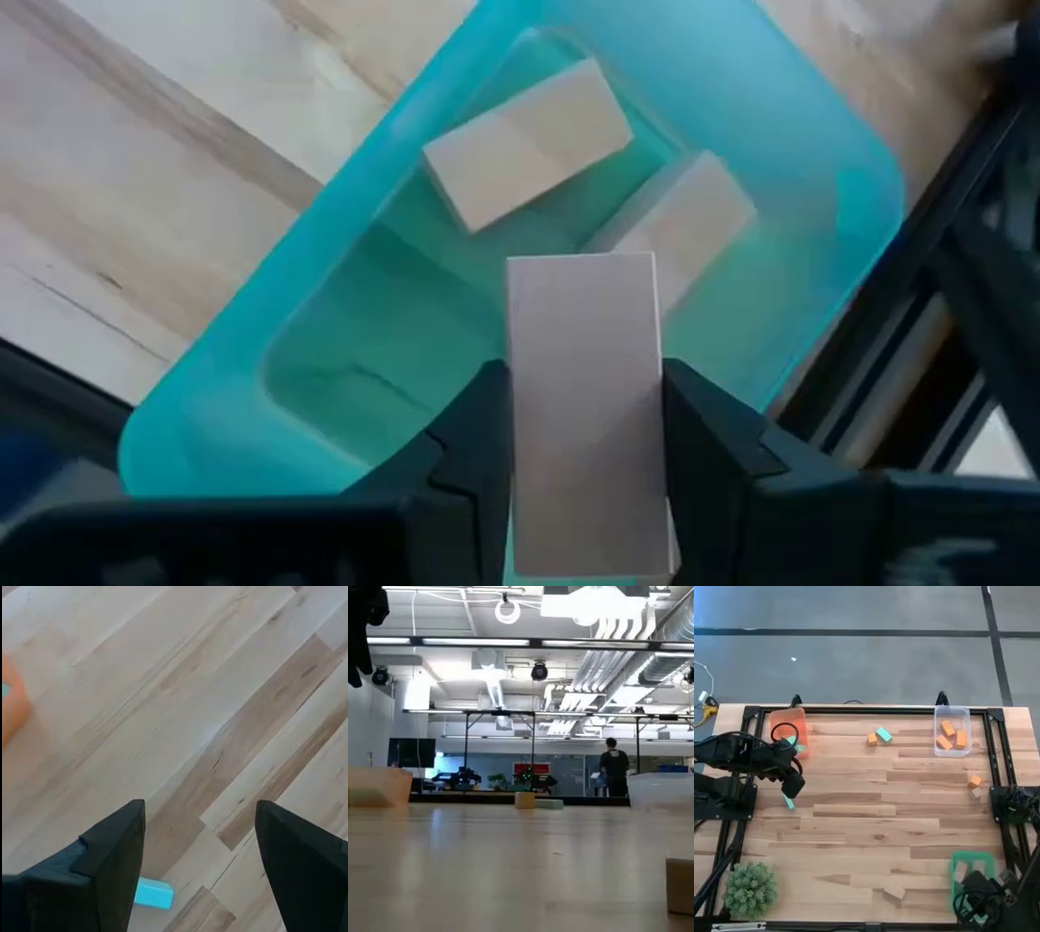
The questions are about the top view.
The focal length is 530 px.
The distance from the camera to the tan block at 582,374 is 10 cm.
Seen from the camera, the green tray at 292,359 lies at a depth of 18 cm.
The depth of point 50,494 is 16 cm.
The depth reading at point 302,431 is 18 cm.
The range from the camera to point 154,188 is 16 cm.
